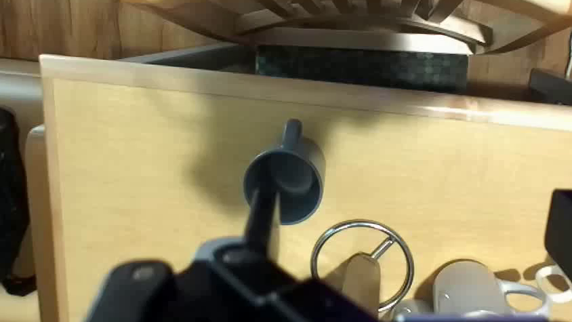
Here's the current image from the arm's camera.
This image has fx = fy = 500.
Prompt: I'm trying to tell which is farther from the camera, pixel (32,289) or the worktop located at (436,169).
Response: Pixel (32,289).

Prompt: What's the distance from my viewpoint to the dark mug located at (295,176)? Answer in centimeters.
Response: ~63.1 cm.

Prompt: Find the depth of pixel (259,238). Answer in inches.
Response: ~5.0 in.

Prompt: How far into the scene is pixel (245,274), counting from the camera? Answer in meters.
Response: ~0.109 m.

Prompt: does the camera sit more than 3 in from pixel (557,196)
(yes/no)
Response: Yes.

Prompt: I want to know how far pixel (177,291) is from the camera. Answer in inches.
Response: ~4.4 in.

